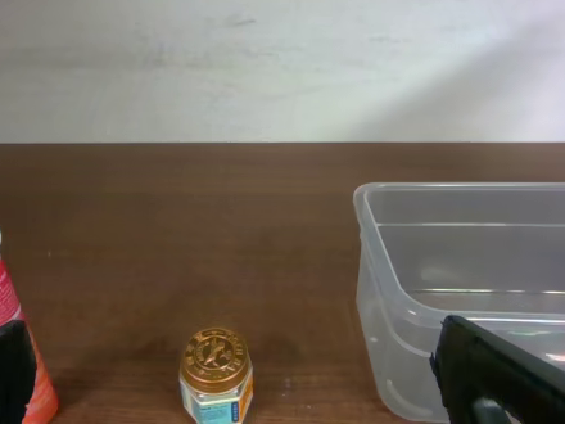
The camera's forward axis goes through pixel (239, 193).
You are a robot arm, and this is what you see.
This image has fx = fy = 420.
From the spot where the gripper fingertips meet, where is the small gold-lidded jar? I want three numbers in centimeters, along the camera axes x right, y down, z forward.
(-1.2, 6.4, 14.2)
